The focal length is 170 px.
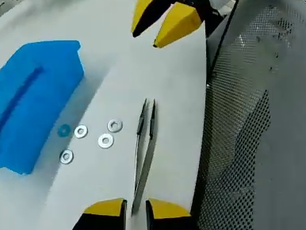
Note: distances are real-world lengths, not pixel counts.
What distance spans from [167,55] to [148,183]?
0.597 feet

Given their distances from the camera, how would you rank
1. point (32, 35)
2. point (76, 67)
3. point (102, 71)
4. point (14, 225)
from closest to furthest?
point (14, 225)
point (76, 67)
point (102, 71)
point (32, 35)

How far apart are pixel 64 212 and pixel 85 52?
232 mm

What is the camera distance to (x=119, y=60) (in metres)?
0.230

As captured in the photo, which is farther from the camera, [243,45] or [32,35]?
[32,35]

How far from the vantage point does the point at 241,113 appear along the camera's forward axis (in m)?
0.173

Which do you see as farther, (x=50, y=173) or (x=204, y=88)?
(x=204, y=88)

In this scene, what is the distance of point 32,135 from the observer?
131 millimetres

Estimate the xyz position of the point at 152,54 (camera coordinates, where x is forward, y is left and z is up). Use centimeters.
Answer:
(23.9, 0.0, 9.1)

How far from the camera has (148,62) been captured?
0.228 meters

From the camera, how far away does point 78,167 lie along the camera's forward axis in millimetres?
145

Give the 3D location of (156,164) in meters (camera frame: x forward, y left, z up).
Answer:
(0.149, -0.004, -0.046)

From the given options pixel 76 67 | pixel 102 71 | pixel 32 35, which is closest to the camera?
pixel 76 67

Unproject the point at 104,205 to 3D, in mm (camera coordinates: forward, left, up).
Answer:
(92, 30, -58)

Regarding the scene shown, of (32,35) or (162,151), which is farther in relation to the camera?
(32,35)

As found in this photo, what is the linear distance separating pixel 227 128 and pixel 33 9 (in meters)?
0.781

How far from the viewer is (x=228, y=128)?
0.596 ft

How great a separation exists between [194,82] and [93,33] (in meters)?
0.215

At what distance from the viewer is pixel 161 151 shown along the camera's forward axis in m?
0.156

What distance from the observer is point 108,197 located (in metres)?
0.131

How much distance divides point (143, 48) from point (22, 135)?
0.208 meters

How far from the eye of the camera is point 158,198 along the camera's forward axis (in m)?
0.132

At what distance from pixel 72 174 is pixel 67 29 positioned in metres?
0.317
